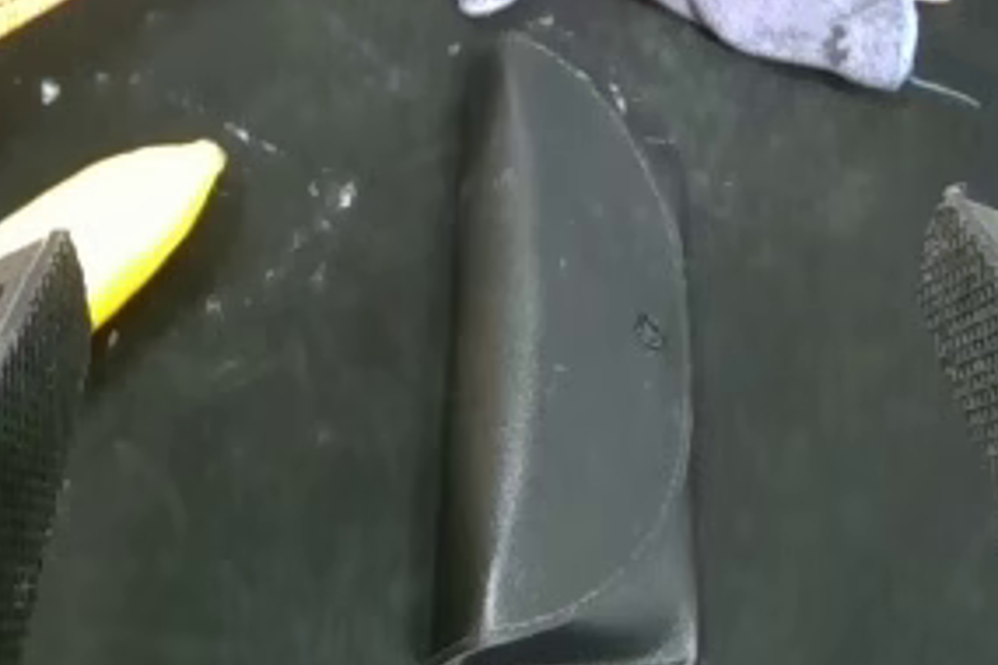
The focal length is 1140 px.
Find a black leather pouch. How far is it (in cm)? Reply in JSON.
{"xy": [569, 586], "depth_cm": 26.2}
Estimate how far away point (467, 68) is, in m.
0.362
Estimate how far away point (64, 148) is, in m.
0.321
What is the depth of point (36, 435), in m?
0.106
